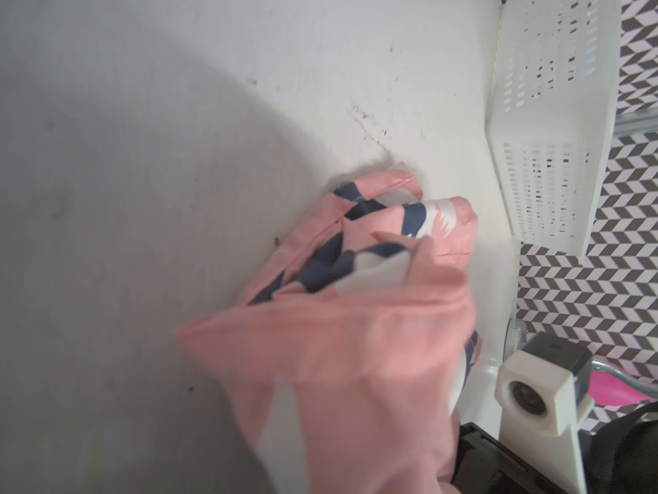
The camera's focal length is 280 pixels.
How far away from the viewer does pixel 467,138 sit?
25.6 centimetres

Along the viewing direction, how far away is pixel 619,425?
16.7 centimetres

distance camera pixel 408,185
12.0 centimetres

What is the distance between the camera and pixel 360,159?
11.5 centimetres

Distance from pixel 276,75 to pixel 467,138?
23.4 centimetres

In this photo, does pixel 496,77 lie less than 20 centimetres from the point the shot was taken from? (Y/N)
N

